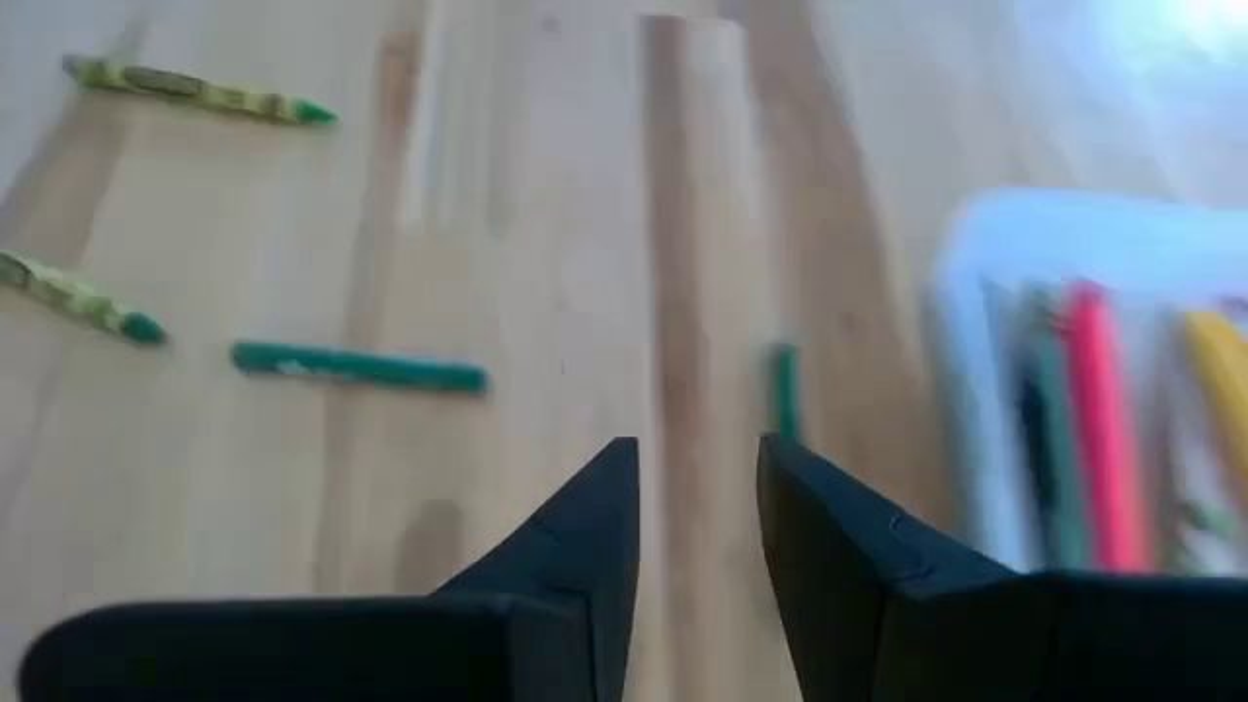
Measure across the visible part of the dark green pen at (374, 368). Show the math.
Real size ≈ 7.5 cm
Endpoints: (232, 354), (486, 380)
Size in the image = √((486 - 232)² + (380 - 354)²) = 255 px
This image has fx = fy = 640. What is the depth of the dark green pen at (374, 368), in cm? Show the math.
Depth = focal length · real size / size in the image = 640 · 7.5 / 255 = 18.8 cm
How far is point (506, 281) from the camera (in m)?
0.21
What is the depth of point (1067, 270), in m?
0.23
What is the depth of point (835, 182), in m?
0.24
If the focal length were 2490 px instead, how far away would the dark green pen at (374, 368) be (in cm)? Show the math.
Depth = focal length · real size / size in the image = 2490 · 7.5 / 255 = 73.2 cm
